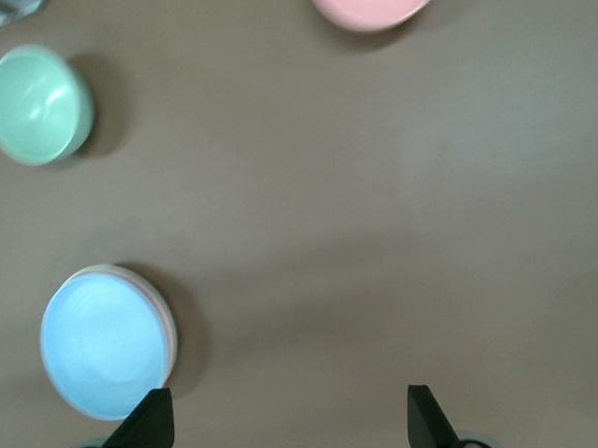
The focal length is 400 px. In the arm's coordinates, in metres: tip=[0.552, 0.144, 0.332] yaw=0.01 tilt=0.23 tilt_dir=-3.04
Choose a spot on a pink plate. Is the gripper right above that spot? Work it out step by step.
Pink plate: pixel (389, 15)
Where the gripper would land: (366, 261)
Offset right in the image ≈ 0.025 m
Offset up in the image ≈ 0.267 m
Image right, in the arm's axes = (cos(yaw), sin(yaw)) = (cos(0.01), sin(0.01)) = (1.000, 0.010)
Image up, in the arm's axes = (-sin(yaw), cos(yaw)) = (-0.010, 1.000)
Move = offset right · image right + offset up · image up = 0.025 · (1.000, 0.010) + 0.267 · (-0.010, 1.000) = (0.022, 0.267) m
Goal = tip + move = (0.552, 0.144) + (0.022, 0.267) = (0.574, 0.411) m
Distance to move = √(0.022² + 0.267²) = 0.268 m
Lined up (within 0.02 m)? 0.268 ≥ 0.02, so no
